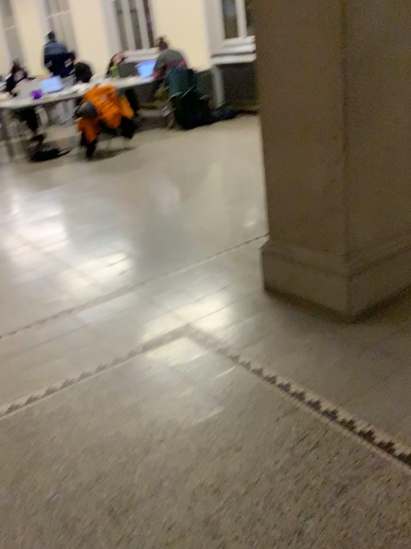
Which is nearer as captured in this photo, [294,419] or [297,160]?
[294,419]

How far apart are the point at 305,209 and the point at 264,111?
1.68 ft

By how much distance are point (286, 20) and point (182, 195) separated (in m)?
2.57

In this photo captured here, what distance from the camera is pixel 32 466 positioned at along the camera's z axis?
6.62ft

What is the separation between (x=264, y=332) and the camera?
2702 millimetres

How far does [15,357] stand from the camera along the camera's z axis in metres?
2.78

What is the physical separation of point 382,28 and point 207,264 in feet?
5.41

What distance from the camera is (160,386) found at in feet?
7.83

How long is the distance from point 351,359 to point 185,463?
2.84ft

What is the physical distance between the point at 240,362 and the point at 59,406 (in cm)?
78

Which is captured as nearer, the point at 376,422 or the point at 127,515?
the point at 127,515

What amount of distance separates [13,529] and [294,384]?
1.15 metres

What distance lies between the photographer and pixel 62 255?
4.03 m

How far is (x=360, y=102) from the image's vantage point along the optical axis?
2.42 metres

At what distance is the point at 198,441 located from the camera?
2.04 m

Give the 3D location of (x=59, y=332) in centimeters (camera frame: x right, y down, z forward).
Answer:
(-75, 30, 295)

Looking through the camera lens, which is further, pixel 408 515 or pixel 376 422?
pixel 376 422

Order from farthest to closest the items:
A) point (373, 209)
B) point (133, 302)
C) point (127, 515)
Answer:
point (133, 302), point (373, 209), point (127, 515)

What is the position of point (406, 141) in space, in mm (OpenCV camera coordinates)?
(909, -602, 2659)

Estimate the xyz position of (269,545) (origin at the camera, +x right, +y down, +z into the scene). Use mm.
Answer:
(180, 756, 1592)

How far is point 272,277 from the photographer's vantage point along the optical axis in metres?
3.09

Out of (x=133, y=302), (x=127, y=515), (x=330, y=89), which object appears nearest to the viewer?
(x=127, y=515)

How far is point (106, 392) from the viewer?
2395mm
